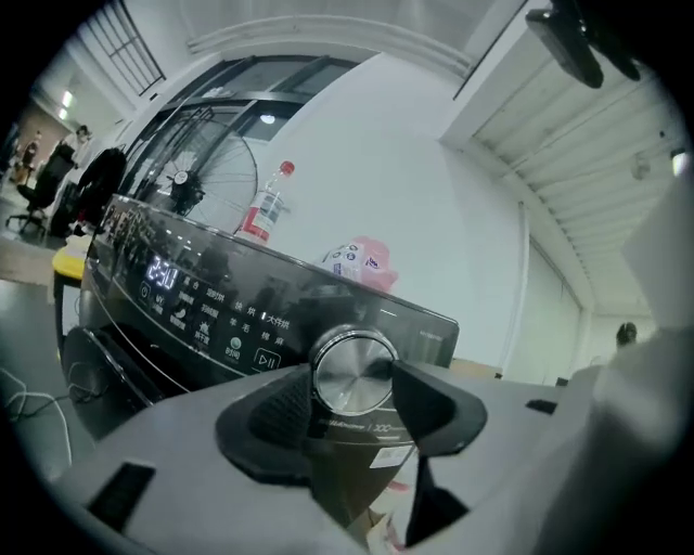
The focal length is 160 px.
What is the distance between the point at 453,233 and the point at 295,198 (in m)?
1.04

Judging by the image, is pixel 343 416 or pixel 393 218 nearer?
pixel 343 416

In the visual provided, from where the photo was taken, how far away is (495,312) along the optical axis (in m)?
1.00

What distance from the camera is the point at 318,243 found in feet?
2.85

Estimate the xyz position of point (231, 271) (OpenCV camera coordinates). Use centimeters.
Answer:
(-8.5, -0.7, 10.3)

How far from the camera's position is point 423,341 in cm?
13.0

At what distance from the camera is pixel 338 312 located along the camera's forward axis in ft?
0.38

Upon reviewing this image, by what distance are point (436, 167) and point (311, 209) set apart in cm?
99.4

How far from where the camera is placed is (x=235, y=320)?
10.0 centimetres

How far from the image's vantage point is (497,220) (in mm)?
1073

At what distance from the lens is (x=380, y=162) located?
94.9 cm

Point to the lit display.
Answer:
(164, 271)

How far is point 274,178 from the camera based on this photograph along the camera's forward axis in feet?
0.95

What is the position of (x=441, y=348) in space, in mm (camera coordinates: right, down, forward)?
(85, 63, 135)

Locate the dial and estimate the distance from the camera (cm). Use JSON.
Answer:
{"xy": [354, 363], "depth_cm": 9.7}

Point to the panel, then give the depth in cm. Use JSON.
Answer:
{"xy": [210, 309], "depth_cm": 9.7}

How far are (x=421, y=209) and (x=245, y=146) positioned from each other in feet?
5.62

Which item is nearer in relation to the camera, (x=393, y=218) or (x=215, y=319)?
(x=215, y=319)

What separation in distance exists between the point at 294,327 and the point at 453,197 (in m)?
1.37
